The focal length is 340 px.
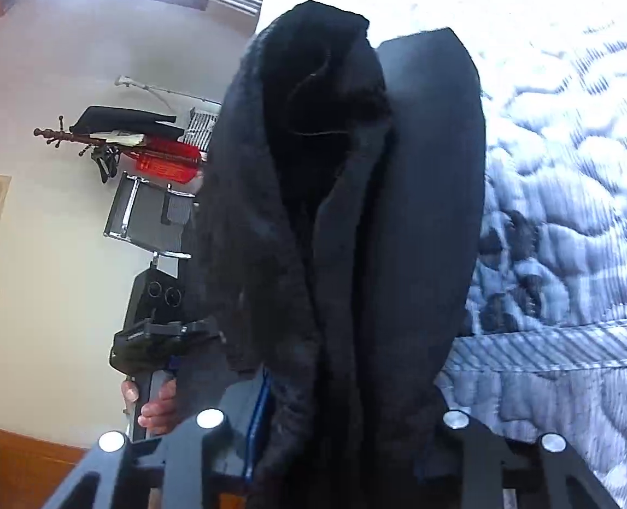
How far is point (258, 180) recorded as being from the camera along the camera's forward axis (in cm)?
7.8

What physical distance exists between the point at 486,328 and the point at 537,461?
0.276ft

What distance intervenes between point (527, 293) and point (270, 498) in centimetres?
12.3

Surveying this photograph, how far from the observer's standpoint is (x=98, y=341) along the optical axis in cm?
197.3

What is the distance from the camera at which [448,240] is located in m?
0.080

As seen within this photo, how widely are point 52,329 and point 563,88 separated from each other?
105.26 inches

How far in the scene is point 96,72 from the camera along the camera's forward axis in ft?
6.649

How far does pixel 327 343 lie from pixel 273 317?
0.049 ft

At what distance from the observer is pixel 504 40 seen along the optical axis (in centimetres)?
13.2

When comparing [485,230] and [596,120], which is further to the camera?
[485,230]

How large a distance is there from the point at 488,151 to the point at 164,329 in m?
0.278

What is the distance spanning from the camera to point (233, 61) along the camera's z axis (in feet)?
7.446

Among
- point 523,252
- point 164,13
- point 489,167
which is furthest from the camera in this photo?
point 164,13

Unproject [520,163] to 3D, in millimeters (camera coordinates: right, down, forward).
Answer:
(91, -42, 125)

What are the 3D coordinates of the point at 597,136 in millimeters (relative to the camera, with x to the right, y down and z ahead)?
(108, -49, 89)

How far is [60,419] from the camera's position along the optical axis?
1.724 metres

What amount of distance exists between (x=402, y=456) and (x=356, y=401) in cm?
2.0

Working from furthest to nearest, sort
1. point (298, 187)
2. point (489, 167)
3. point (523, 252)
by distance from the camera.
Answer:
point (489, 167) → point (523, 252) → point (298, 187)

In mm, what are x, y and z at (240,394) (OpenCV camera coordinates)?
(-22, 42, 93)

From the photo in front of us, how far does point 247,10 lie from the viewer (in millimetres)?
1653

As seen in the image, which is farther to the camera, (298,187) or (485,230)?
(485,230)

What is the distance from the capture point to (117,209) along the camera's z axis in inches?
62.47

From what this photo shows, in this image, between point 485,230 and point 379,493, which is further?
point 485,230
